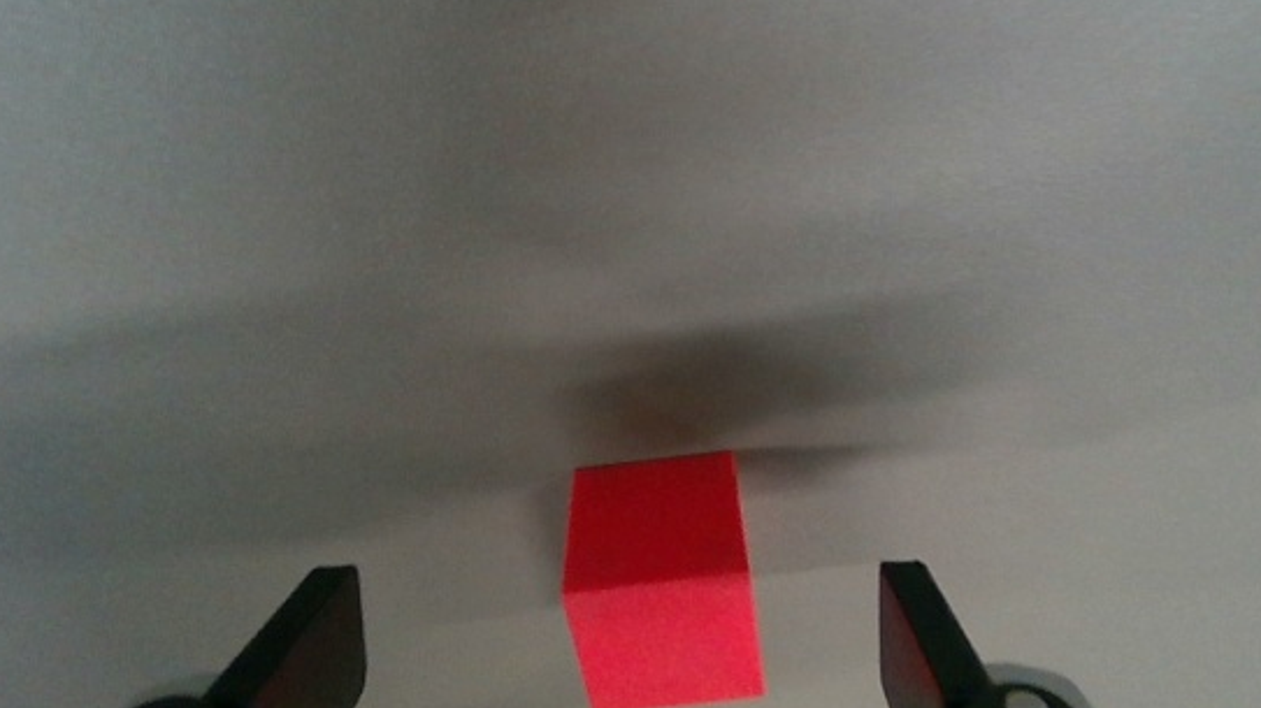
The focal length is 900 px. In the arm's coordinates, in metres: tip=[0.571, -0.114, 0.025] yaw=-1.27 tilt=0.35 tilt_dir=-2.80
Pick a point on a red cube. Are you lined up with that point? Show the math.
Red cube: at (658, 579)
Where the gripper would land: (623, 541)
Gap right in the picture ≈ 0.006 m
Gap up in the picture ≈ -0.003 m
Picture right, in the arm's axes = (cos(yaw), sin(yaw)) = (cos(-1.27), sin(-1.27)) = (0.296, -0.955)
Picture up, in the arm's axes = (-sin(yaw), cos(yaw)) = (0.955, 0.296)
Move = gap right × picture right + gap up × picture up = 0.006 × (0.296, -0.955) + (-0.003) × (0.955, 0.296) = (-0.001, -0.007) m
Goal = tip + move = (0.571, -0.114) + (-0.001, -0.007) = (0.570, -0.121) m
Distance to move = √((-0.001)² + (-0.007)²) = 0.007 m
Lined up (within 0.02 m)? 0.007 < 0.02, so yes
